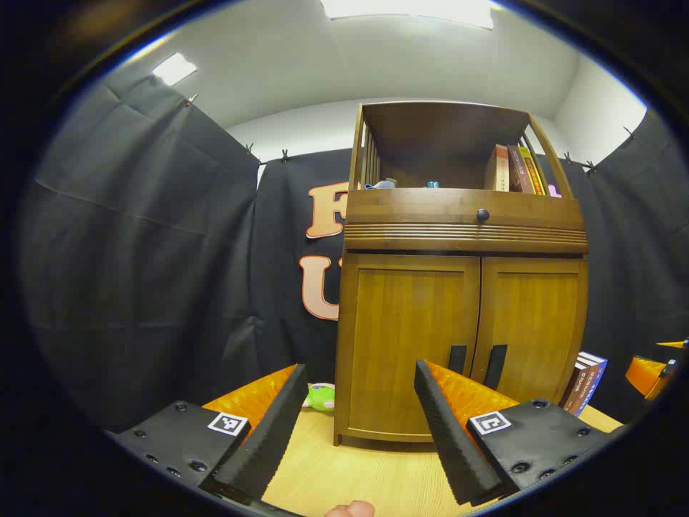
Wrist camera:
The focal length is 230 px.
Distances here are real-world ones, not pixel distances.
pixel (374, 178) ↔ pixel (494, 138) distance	52.5 cm
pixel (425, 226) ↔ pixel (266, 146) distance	210.3 cm
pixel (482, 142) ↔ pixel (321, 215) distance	81.9 cm
